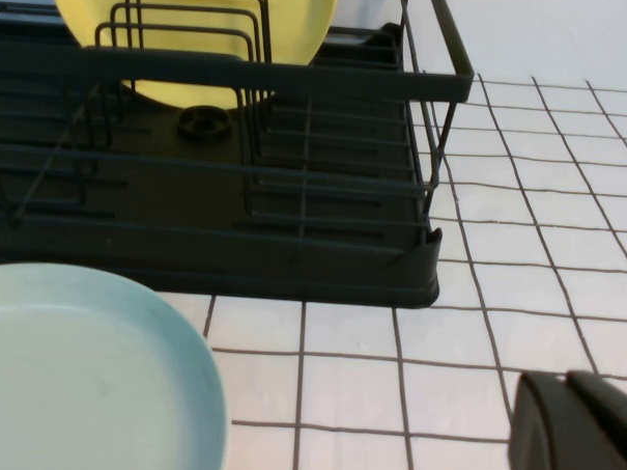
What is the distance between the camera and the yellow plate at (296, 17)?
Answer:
447 millimeters
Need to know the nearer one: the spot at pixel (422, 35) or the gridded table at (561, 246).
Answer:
The gridded table at (561, 246)
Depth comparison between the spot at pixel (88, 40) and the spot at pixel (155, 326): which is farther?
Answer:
The spot at pixel (88, 40)
